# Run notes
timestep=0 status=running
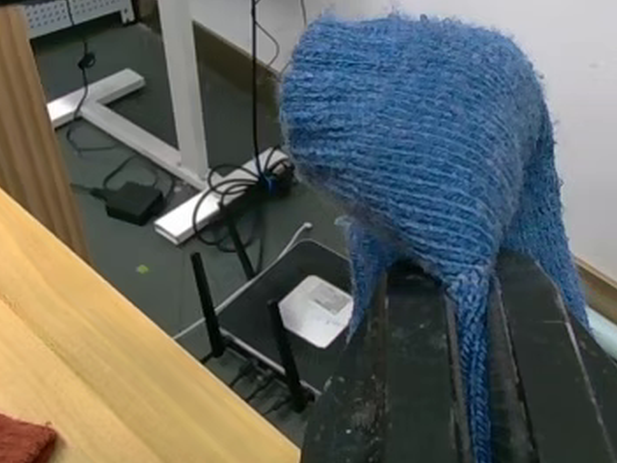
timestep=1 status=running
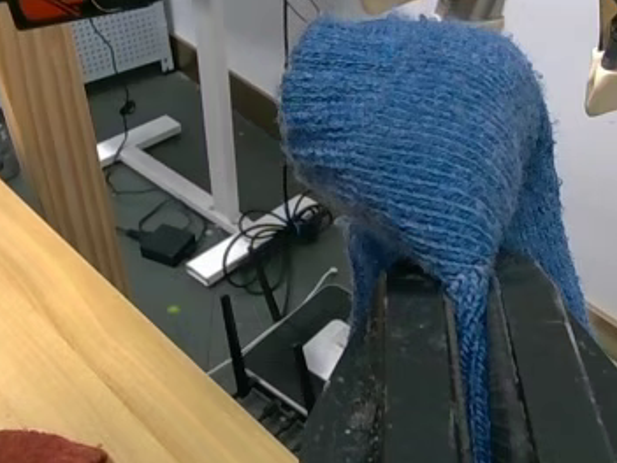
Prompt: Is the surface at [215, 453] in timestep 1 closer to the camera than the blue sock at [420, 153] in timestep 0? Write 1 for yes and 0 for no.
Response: 0

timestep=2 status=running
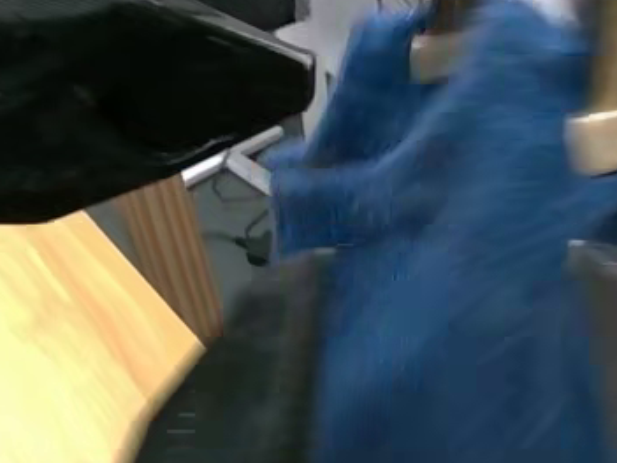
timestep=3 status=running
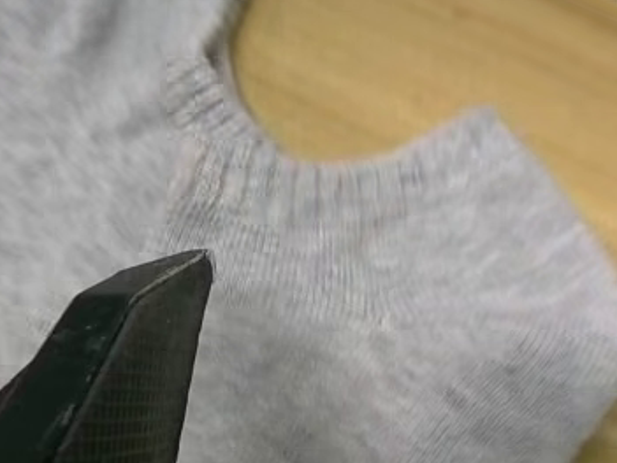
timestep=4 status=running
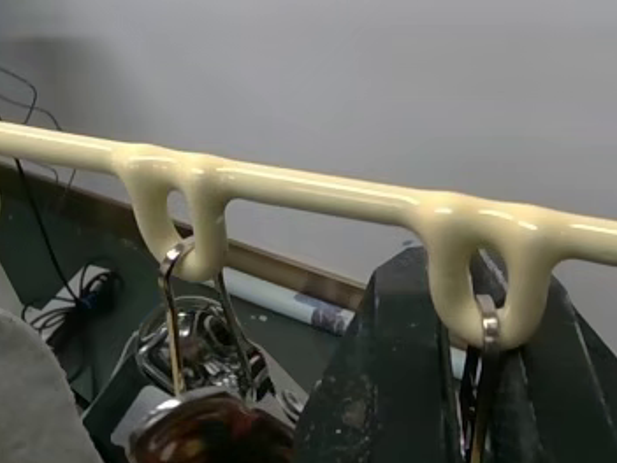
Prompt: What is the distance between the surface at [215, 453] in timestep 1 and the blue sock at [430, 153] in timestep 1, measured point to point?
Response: 9.2 inches

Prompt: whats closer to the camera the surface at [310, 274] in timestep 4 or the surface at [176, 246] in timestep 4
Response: the surface at [176, 246] in timestep 4

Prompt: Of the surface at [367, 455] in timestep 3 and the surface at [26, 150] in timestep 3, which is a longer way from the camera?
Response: the surface at [26, 150] in timestep 3

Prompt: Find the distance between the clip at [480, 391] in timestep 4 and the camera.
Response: 2.9 inches

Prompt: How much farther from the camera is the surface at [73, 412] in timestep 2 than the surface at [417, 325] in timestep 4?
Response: 9.7 inches

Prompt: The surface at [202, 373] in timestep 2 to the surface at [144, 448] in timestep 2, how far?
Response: 0.4 inches

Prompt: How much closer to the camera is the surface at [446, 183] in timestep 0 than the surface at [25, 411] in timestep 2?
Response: 9.6 inches

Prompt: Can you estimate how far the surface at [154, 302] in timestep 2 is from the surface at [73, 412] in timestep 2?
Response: 2.7 inches

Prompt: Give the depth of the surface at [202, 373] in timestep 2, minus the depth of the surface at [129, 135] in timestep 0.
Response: -52.2 inches

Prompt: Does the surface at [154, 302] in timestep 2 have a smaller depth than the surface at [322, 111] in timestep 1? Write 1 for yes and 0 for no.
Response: 0

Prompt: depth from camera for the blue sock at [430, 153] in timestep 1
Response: 3.2 inches

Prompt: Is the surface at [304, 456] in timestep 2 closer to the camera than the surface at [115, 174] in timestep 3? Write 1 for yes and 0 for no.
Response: 1

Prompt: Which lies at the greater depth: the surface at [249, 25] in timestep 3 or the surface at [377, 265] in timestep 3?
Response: the surface at [249, 25] in timestep 3

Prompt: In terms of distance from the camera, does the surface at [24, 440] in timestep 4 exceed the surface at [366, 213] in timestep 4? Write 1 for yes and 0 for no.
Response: 1

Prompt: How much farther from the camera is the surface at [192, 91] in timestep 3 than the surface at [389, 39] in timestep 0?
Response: 2.9 inches

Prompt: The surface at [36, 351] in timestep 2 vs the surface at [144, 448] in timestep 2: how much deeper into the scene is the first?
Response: 11.2 inches

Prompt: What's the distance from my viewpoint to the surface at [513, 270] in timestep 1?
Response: 3.1 inches

